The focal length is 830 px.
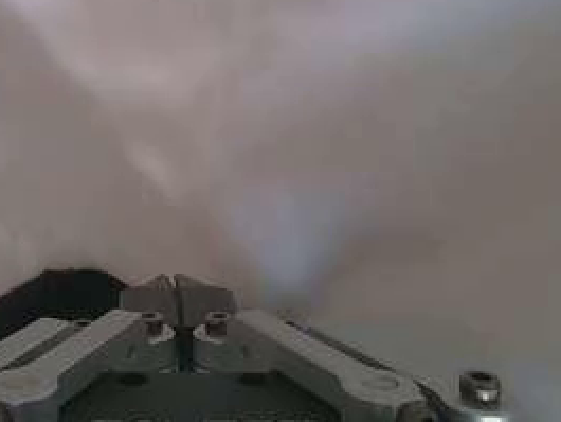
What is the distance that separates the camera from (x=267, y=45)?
22.9 cm

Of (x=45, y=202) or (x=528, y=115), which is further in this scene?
(x=45, y=202)

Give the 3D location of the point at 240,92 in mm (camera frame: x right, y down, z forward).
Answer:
(-11, -34, 234)

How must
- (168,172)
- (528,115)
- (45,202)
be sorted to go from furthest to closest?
(45,202) > (168,172) > (528,115)

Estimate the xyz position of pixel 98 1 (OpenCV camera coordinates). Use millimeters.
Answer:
(-65, -75, 286)

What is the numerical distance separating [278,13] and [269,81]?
0.063 ft

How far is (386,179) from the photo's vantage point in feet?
0.648

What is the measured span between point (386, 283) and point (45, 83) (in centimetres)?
16.8

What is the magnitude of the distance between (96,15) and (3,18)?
7.3 cm

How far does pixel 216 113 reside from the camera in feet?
0.788

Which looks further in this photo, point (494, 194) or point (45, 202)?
point (45, 202)

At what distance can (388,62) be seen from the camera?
20.2 cm

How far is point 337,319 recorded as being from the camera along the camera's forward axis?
203mm

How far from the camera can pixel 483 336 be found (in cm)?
17.6

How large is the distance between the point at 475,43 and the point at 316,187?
5.2 centimetres

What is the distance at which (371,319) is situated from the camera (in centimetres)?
19.6

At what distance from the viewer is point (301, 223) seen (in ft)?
0.700

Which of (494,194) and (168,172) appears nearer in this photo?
(494,194)

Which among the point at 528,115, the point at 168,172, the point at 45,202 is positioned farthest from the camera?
the point at 45,202

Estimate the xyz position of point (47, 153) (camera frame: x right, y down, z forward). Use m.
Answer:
(-0.084, -0.020, 0.293)

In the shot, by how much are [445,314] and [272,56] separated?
8.5cm

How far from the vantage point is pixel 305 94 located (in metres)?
0.218

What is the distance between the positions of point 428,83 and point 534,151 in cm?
3.0
